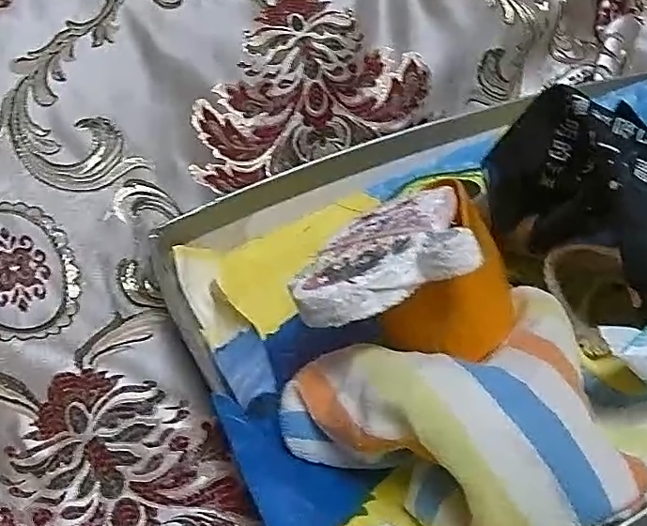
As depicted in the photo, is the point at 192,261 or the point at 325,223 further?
the point at 325,223

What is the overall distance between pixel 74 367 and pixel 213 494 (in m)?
0.10

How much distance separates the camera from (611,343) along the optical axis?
0.668ft

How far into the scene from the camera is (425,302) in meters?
0.24

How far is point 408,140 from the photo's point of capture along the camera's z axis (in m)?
0.39

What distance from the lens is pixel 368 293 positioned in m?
0.22

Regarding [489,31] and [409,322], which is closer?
[409,322]

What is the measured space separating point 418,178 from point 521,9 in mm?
191

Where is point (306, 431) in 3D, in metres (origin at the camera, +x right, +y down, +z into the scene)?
(-0.006, 0.055, 0.229)

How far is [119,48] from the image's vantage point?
39.9 centimetres

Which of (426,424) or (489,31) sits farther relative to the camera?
(489,31)

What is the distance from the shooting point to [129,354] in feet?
0.95

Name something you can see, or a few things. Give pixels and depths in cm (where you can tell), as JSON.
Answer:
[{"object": "orange cloth", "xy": [455, 292]}, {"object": "striped towel", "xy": [504, 442], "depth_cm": 18.2}, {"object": "black sock", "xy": [626, 198], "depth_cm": 23.1}]

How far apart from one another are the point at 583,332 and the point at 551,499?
0.08m

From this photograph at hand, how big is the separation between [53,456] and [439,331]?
15.4 centimetres

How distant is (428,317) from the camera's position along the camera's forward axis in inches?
9.57

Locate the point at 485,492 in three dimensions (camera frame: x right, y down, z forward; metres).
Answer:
(0.043, 0.061, 0.177)

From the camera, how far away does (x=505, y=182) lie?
0.29 metres
